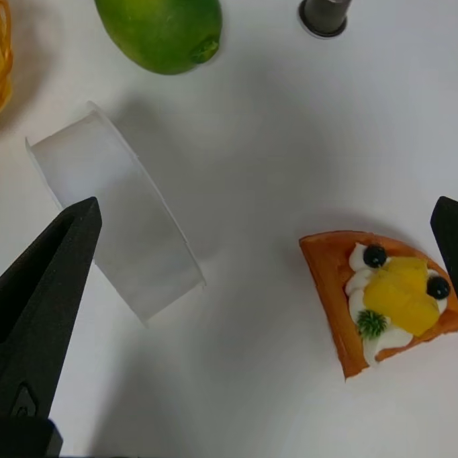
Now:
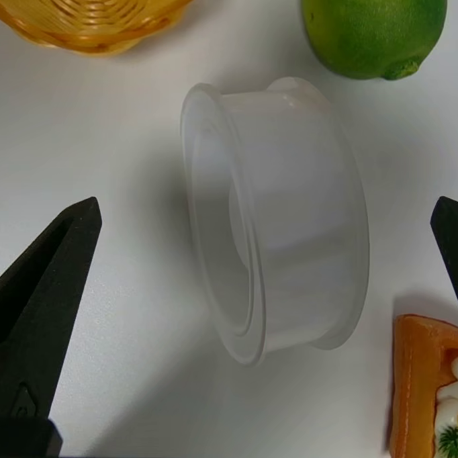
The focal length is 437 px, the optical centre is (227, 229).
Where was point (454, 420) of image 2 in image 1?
[362, 305]
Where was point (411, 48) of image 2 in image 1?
[195, 34]
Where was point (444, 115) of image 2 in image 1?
[277, 66]
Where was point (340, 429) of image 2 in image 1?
[293, 352]
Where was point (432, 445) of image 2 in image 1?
[358, 334]
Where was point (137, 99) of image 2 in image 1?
[19, 164]
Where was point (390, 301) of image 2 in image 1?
[293, 233]
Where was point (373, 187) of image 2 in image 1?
[239, 149]
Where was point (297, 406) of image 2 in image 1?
[247, 348]
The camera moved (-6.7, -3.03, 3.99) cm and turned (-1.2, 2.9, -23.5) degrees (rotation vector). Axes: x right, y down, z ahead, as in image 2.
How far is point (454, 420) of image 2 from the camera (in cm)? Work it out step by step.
In image 1: (362, 305)
Lens distortion: small
Corrected for the turn = (362, 305) rotated by (1.2, -2.9, 23.5) degrees = (299, 337)
Shift in x = 299 - 454 = -155 px
Pixels from centre = 299 - 227 = 72 px
Depth = (focal length * move right - pixels from centre * move ahead) / shift = (437 * (-6.7) - 72 * 3.99) / (-155) = (-2927.9 - 287.28) / (-155) = -3215.18 / (-155) = 20.7 cm
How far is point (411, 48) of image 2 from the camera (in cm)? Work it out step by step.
In image 1: (195, 34)
Lens distortion: small
Corrected for the turn = (195, 34) rotated by (1.2, -2.9, 23.5) degrees = (256, 22)
Shift in x = 256 - 411 = -155 px
Pixels from centre = 256 - 227 = 29 px
Depth = (focal length * move right - pixels from centre * move ahead) / shift = (437 * (-6.7) - 29 * 3.99) / (-155) = (-2927.9 - 115.71) / (-155) = -3043.61 / (-155) = 19.6 cm
